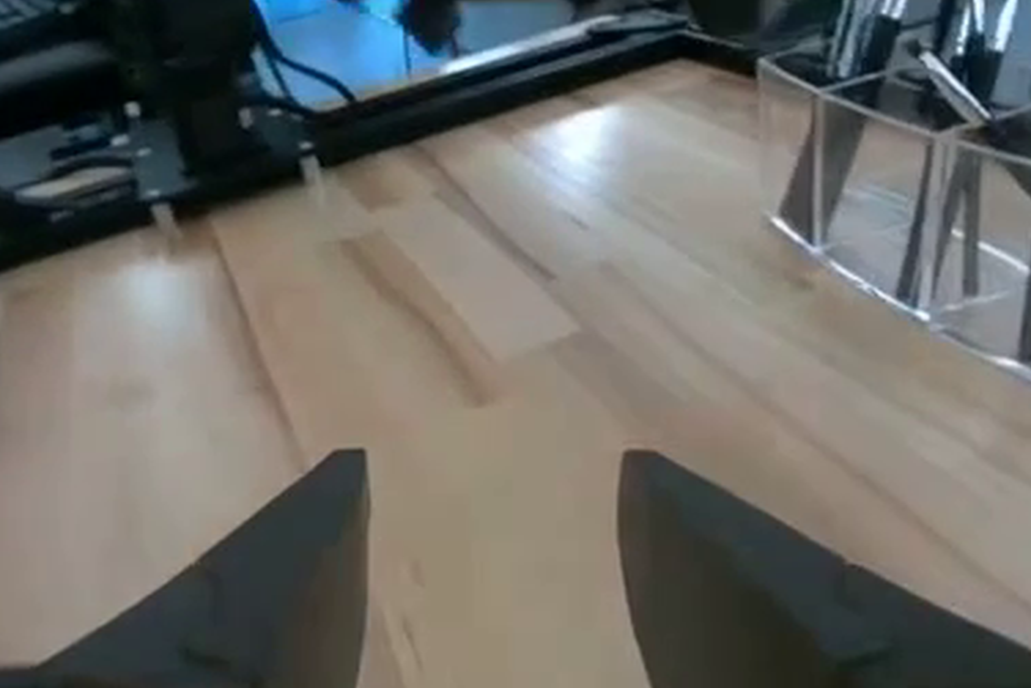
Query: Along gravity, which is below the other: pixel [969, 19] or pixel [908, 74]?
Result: pixel [908, 74]
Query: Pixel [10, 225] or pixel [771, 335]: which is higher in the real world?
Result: pixel [10, 225]
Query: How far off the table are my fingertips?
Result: 5.7 inches
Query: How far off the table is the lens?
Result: 8.6 inches
